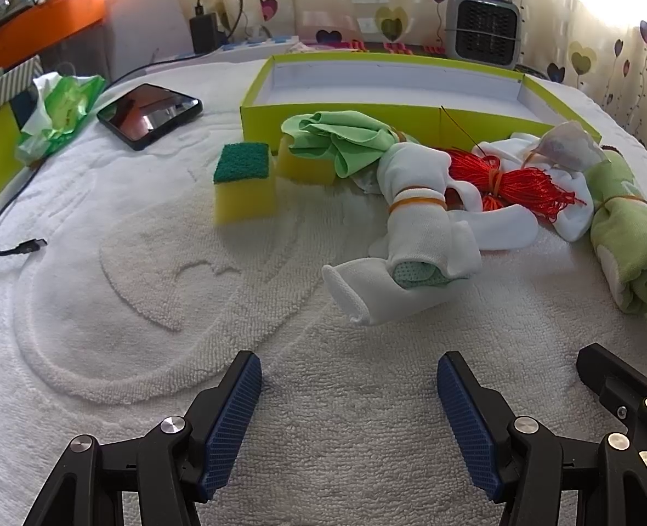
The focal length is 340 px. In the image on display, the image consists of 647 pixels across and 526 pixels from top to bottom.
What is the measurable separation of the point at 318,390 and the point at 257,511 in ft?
0.160

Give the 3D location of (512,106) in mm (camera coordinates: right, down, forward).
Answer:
(195, -168, 288)

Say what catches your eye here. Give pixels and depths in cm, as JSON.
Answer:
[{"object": "single lime tray", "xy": [393, 109], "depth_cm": 19.1}, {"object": "white towel", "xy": [127, 312], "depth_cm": 13.8}]

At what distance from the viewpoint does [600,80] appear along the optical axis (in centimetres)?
48.0

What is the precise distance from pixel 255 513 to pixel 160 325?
3.39 inches

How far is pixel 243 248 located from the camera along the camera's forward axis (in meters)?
0.163

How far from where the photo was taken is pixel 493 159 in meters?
0.178

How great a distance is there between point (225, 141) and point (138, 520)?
0.240m

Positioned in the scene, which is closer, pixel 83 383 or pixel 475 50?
pixel 83 383

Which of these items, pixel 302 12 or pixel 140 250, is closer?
pixel 140 250

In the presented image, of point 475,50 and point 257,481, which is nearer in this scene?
point 257,481

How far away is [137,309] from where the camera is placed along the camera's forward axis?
0.139m

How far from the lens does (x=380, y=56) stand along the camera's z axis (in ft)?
0.951

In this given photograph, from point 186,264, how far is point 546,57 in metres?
0.717

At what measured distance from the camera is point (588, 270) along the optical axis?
0.143m

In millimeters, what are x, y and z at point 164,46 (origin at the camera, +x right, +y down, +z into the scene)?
(-307, -406, 492)

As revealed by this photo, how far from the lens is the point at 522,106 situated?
293 millimetres

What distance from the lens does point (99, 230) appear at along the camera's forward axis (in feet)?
0.589
